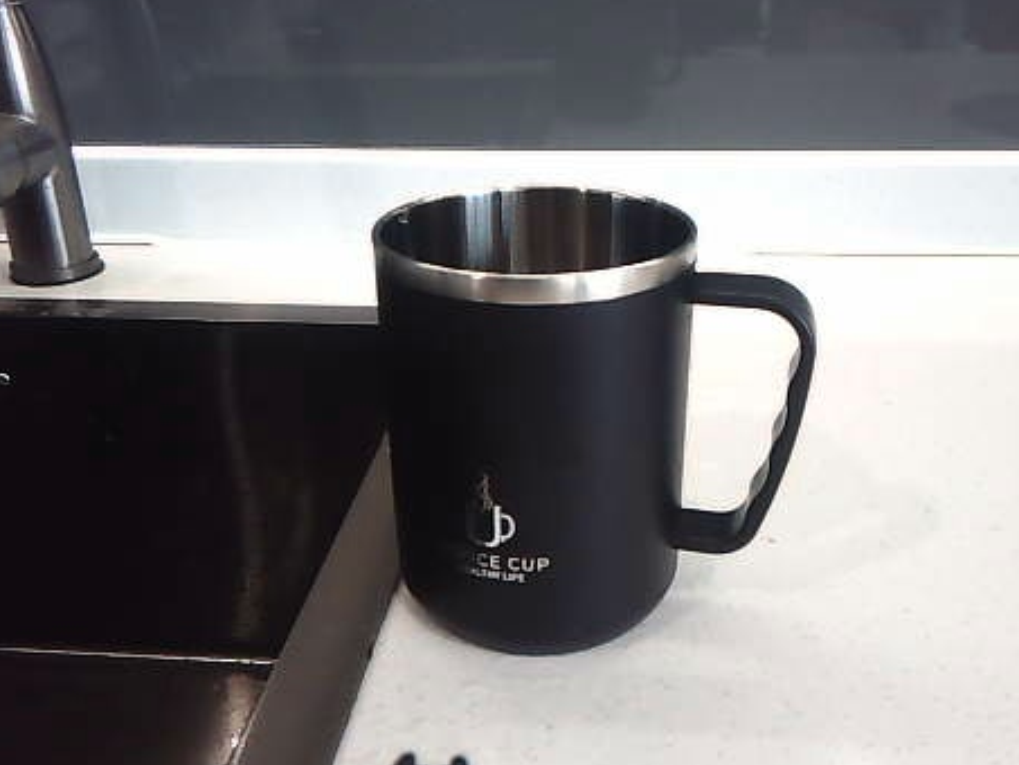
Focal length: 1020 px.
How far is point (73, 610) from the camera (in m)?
0.564
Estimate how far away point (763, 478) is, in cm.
27.0
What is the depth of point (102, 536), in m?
0.542
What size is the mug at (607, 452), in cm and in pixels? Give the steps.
True span ≈ 12.2 cm
Opposite edges: (585, 189), (623, 629)
Span in the image = sqrt((623 - 585)^2 + (629 - 189)^2) = 442 px
